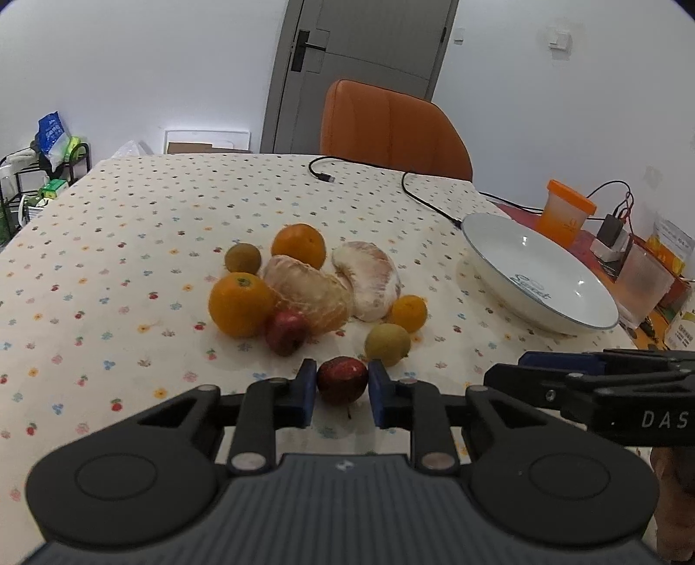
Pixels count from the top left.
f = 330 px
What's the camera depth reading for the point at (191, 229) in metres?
0.268
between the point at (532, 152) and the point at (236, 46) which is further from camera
point at (236, 46)
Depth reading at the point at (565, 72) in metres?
0.743
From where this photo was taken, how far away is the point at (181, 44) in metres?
1.085
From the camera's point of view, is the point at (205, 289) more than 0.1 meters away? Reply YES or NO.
YES.
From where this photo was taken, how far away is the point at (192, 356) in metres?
0.164
